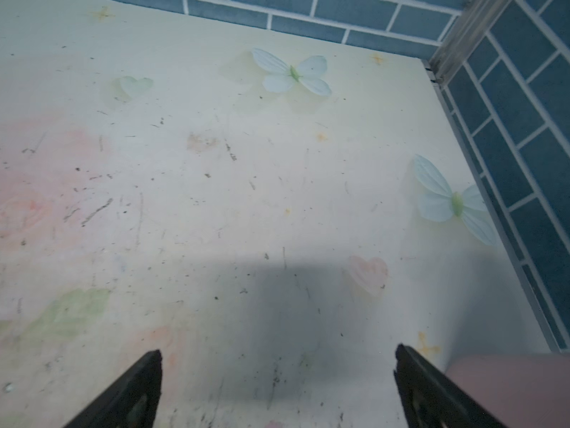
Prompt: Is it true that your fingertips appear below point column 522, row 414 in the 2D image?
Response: no

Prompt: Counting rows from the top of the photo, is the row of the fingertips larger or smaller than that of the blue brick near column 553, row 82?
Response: larger

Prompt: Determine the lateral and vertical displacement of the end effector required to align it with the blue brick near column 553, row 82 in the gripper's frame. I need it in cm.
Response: right by 33.8 centimetres / up by 9.8 centimetres

